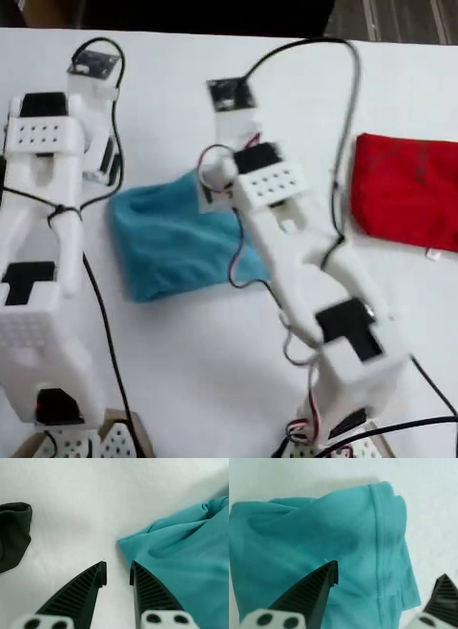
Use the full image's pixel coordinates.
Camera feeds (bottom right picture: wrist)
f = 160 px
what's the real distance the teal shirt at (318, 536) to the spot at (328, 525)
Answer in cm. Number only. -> 1.6
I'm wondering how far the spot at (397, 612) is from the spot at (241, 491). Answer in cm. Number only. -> 21.1
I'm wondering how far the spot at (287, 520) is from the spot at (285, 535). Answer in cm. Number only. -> 1.6
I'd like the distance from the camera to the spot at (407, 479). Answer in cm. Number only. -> 16.0
